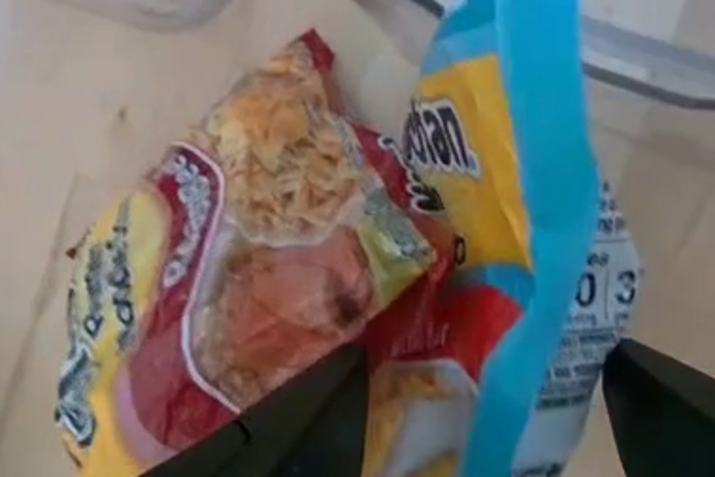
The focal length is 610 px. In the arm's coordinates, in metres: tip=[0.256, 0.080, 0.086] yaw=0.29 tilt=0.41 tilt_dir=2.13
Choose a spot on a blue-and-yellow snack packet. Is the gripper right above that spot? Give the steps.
Blue-and-yellow snack packet: at (506, 191)
Where the gripper would land: (482, 359)
Offset right in the image ≈ 0.005 m
Offset up in the image ≈ 0.027 m
Image right, in the arm's axes = (cos(yaw), sin(yaw)) = (cos(0.29), sin(0.29)) = (0.958, 0.286)
Image up, in the arm's axes = (-sin(yaw), cos(yaw)) = (-0.286, 0.958)
Move = offset right × image right + offset up × image up = 0.005 × (0.958, 0.286) + 0.027 × (-0.286, 0.958) = (-0.003, 0.027) m
Target = tip + move = (0.256, 0.080) + (-0.003, 0.027) = (0.253, 0.107) m
Distance to move = √((-0.003)² + 0.027²) = 0.027 m
Lined up (within 0.02 m)? 0.027 ≥ 0.02, so no
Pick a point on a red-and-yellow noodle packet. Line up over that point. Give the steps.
Red-and-yellow noodle packet: at (234, 302)
Where the gripper would land: (482, 359)
Offset right in the image ≈ -0.048 m
Offset up in the image ≈ 0.010 m
Image right, in the arm's axes = (cos(yaw), sin(yaw)) = (cos(0.29), sin(0.29)) = (0.958, 0.286)
Image up, in the arm's axes = (-sin(yaw), cos(yaw)) = (-0.286, 0.958)
Move = offset right × image right + offset up × image up = -0.048 × (0.958, 0.286) + 0.010 × (-0.286, 0.958) = (-0.049, -0.004) m
Target = tip + move = (0.256, 0.080) + (-0.049, -0.004) = (0.207, 0.076) m
Distance to move = √((-0.049)² + (-0.004)²) = 0.049 m
Lined up to begin with (within 0.02 m)? 0.049 ≥ 0.02, so no
